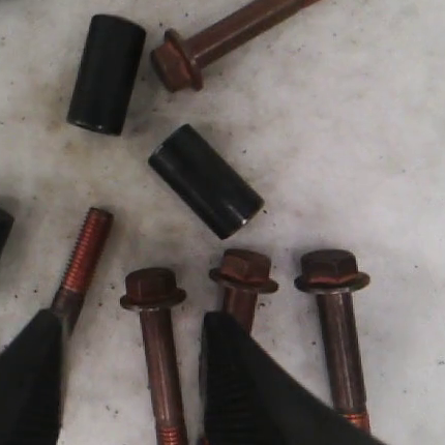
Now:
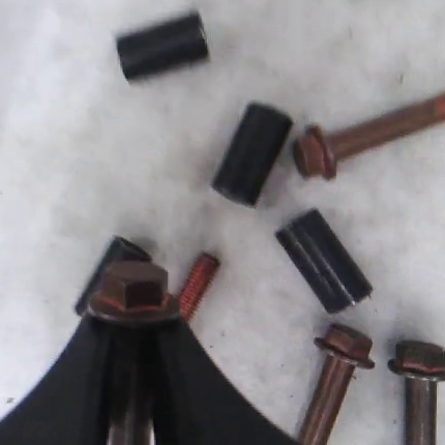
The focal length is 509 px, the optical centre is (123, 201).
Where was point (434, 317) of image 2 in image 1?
[335, 220]
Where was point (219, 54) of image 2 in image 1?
out of view
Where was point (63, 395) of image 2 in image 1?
on the gripper
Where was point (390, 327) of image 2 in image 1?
[292, 241]
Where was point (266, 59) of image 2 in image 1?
out of view
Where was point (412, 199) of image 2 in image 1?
[293, 92]
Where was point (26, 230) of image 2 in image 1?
out of view
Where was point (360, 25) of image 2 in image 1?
out of view
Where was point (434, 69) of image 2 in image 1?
out of view
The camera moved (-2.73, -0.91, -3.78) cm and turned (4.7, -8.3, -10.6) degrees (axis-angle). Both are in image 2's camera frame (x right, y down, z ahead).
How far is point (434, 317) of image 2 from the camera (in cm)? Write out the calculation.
In image 1: (335, 220)
Lens distortion: too large to triangulate
Estimated depth ≈ 20.1 cm
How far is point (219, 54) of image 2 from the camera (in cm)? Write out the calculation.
In image 1: out of view, so can't triangulate
Estimated depth ≈ 23.1 cm
